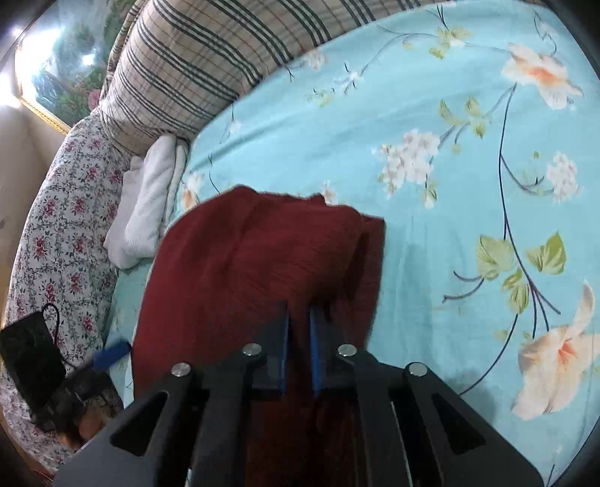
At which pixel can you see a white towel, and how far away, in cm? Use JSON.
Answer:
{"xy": [150, 202], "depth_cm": 44.7}

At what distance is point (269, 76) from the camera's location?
12.81 inches

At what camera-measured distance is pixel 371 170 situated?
19.6cm

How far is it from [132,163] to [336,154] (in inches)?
27.80

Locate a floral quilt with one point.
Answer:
(56, 225)

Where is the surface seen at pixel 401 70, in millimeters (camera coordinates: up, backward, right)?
(200, -183, 117)

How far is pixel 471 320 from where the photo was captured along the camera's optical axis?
100mm

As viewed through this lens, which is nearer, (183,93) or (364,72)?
(364,72)

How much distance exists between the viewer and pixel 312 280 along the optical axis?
14.0 centimetres

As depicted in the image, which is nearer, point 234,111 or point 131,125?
point 234,111

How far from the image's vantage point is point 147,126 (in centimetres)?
44.6

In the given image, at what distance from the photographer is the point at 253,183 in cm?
29.0

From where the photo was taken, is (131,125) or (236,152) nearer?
(236,152)

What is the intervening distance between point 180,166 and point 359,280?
1.769 ft

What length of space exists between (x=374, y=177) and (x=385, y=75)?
0.139 metres

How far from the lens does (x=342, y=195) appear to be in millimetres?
205

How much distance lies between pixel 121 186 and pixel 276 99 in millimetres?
611

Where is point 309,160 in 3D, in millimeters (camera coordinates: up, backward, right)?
(95, -239, 14)

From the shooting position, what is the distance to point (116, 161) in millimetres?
549
